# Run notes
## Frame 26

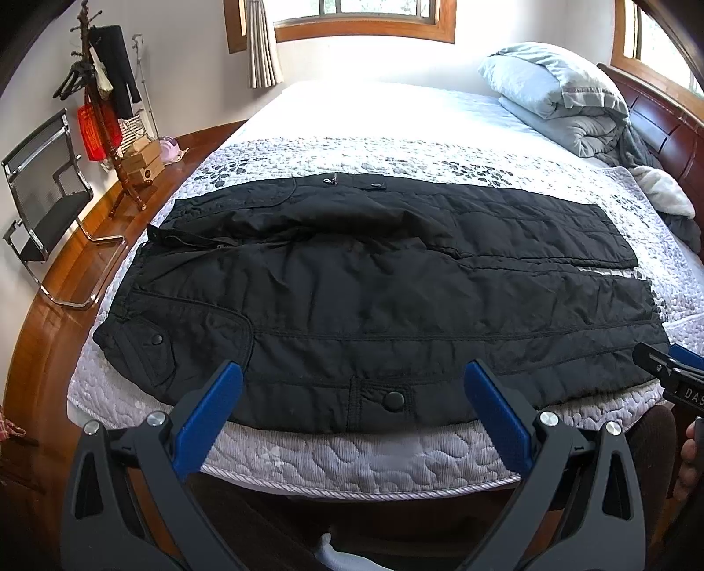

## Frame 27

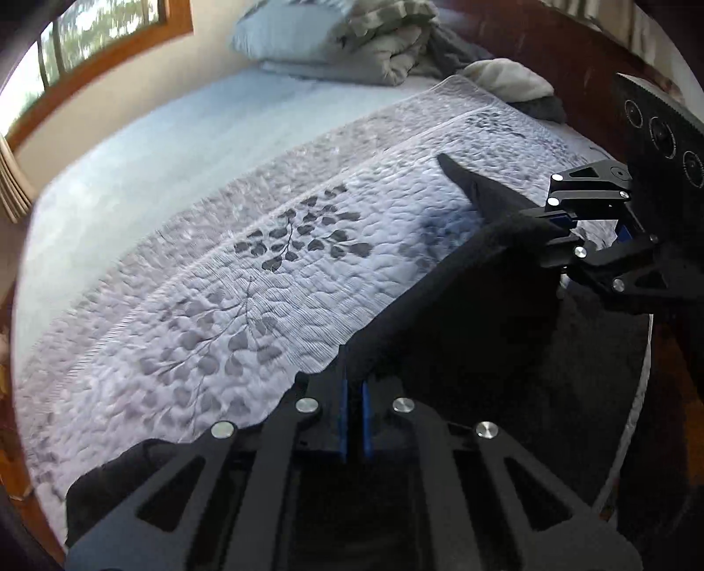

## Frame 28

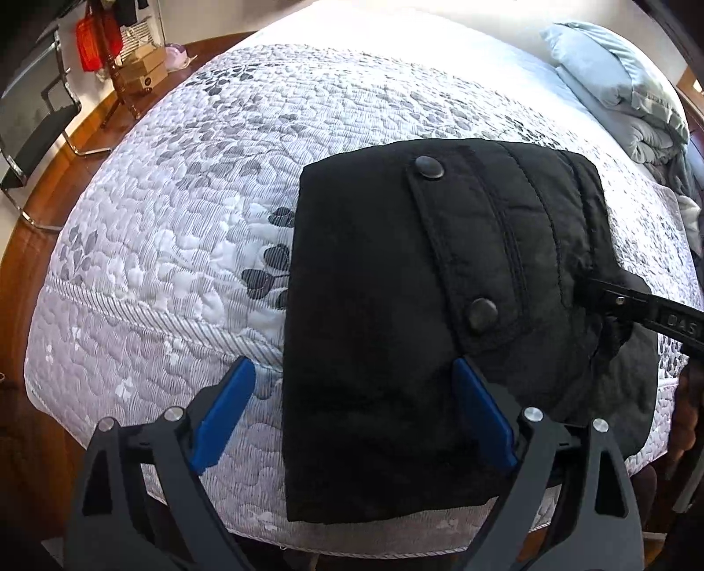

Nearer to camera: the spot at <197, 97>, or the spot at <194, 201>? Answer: That would be the spot at <194, 201>.
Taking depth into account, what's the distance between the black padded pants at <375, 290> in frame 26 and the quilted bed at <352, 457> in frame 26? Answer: 16.9 cm
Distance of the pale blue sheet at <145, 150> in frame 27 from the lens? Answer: It's 53.2 cm away.
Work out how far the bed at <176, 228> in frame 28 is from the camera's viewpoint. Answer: Its depth is about 19.1 cm.
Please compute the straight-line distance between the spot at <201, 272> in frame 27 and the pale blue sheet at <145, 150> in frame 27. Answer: My estimate is 60.6 cm.
